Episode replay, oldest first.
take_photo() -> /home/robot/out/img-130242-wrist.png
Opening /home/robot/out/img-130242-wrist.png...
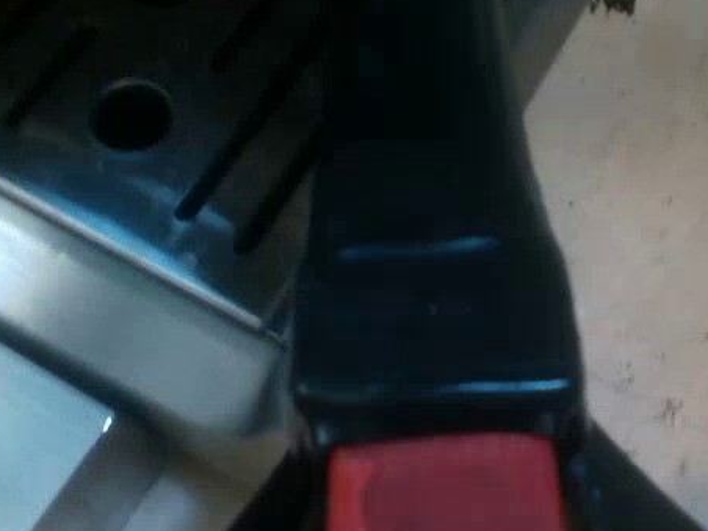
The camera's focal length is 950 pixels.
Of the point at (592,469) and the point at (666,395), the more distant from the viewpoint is the point at (666,395).
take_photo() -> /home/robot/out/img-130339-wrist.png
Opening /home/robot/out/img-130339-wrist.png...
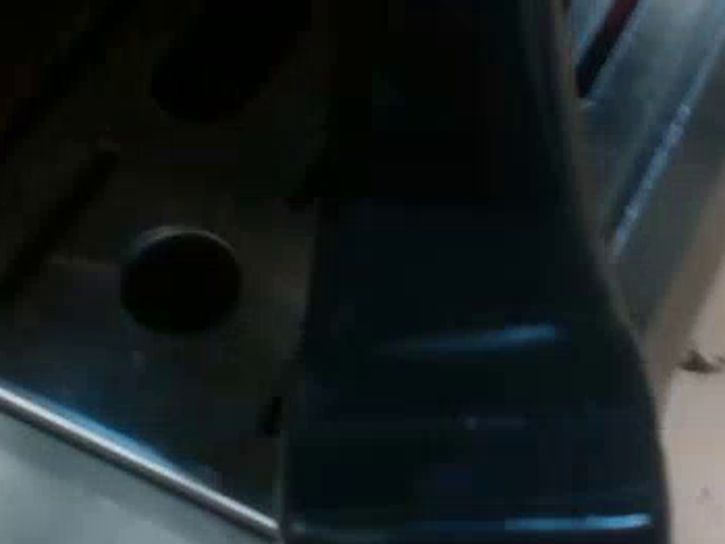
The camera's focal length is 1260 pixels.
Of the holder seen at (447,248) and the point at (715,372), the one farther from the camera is the point at (715,372).
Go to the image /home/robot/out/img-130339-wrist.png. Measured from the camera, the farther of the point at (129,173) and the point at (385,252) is the point at (129,173).
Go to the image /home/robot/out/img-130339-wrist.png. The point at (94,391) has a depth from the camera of 188 mm.
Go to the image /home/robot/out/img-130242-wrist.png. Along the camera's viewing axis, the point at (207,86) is 228 mm out.
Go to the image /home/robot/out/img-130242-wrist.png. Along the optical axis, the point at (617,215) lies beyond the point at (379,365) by 191 mm.
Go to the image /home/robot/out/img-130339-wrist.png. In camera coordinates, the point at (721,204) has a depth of 221 mm.
